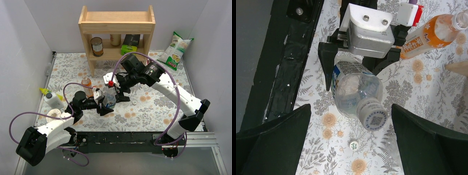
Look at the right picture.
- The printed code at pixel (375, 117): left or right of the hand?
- Right
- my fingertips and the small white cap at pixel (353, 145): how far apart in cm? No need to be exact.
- About 31 cm
